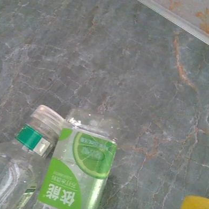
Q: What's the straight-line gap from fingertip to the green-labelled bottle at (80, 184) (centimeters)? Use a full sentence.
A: From the fingertips, the distance to the green-labelled bottle at (80, 184) comes to 9.3 centimeters.
